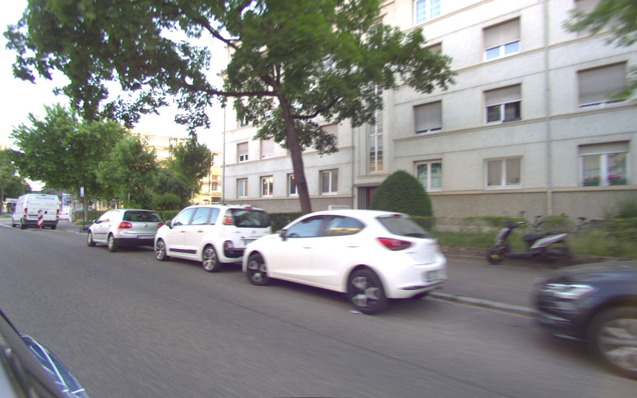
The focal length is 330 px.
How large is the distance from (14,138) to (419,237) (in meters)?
35.2

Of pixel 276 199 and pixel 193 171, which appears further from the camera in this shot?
pixel 276 199

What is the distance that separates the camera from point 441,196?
17088 mm

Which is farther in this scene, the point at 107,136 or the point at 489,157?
the point at 107,136

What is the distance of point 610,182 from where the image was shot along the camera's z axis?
12978 mm

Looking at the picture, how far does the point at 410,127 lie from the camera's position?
18.4 m

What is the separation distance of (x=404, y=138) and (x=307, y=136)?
5.62 meters

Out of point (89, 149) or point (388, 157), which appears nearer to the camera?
point (388, 157)

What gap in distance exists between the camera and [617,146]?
12.9 meters

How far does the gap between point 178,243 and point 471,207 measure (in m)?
13.5

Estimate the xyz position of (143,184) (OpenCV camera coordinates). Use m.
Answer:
(-12.13, -0.95, 23.64)

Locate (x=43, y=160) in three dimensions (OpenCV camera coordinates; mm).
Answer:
(-23037, -3126, 28279)

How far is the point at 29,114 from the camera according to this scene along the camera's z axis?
28001mm

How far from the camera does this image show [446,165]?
1700cm

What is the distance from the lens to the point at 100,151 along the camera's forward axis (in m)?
30.1

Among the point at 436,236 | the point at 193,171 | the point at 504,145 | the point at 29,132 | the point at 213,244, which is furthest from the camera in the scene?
the point at 29,132

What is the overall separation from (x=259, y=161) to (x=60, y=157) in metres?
18.3

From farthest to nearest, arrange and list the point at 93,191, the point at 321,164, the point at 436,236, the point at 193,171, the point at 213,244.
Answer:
the point at 93,191, the point at 321,164, the point at 193,171, the point at 213,244, the point at 436,236

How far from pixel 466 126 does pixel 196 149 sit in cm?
1433

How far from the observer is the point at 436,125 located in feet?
57.6

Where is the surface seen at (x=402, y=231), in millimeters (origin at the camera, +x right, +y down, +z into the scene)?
(1275, 466, 4724)

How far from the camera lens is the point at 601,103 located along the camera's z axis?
13.3 meters

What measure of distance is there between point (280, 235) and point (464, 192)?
13264 mm
